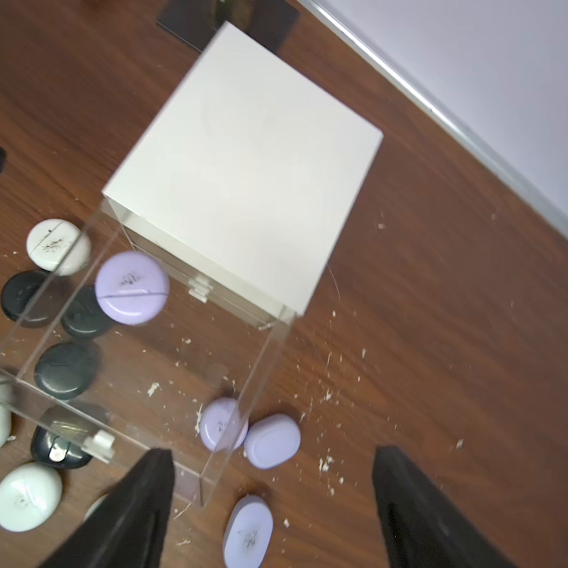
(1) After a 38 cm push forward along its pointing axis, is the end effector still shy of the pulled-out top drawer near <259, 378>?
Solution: No.
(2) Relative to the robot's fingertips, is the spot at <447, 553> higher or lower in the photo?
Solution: Lower.
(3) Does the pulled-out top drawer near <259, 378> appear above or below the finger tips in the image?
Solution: Above.
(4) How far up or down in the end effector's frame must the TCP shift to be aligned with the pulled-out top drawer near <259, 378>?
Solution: Down by 15.8 cm.
